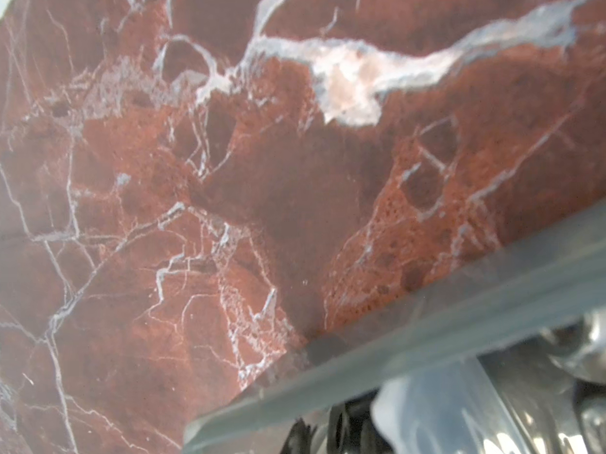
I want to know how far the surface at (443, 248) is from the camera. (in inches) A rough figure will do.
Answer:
The depth is 4in.
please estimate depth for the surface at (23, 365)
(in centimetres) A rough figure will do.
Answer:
The depth is 24cm.
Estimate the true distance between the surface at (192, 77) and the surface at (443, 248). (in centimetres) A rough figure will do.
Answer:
It's about 10cm.
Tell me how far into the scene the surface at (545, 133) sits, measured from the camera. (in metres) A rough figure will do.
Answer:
Somewhere near 0.07m.
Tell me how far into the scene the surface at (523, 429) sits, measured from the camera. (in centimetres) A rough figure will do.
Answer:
I'd estimate 8cm.
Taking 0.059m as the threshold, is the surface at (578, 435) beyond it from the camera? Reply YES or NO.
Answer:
YES.
